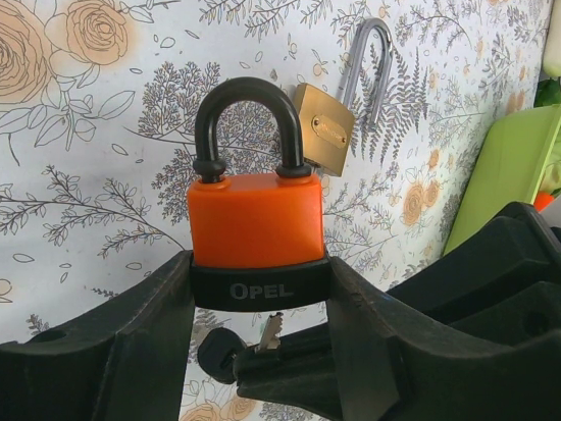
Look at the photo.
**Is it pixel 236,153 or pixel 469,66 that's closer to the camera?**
pixel 236,153

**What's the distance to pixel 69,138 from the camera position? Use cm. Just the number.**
16.8

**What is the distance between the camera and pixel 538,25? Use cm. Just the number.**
58.3

